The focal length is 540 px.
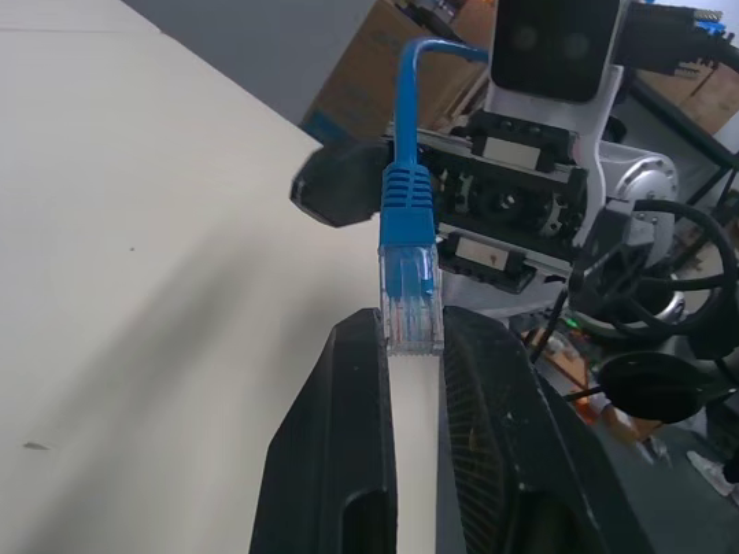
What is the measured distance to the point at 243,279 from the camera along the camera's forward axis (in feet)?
1.050

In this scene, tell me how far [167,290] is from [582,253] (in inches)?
7.68

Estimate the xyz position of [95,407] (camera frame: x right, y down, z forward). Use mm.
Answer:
(-100, 48, 196)

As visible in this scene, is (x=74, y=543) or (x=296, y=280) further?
(x=296, y=280)

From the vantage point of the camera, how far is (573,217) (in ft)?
0.625

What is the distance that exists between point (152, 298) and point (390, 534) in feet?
0.745

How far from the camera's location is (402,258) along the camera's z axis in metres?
0.102

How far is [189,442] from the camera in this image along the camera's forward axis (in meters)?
0.209

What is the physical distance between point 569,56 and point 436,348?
135 mm

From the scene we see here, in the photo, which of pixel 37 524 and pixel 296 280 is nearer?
pixel 37 524

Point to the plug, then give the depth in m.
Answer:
(409, 306), 0.099 m

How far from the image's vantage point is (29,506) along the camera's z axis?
157 mm

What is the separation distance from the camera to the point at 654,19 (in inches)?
6.70

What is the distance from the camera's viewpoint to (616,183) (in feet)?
0.918

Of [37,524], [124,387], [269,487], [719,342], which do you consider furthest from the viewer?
[719,342]

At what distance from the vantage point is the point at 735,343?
32.4 cm

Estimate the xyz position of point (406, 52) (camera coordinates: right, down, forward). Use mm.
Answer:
(12, -71, 170)

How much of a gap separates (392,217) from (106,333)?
16.9 centimetres
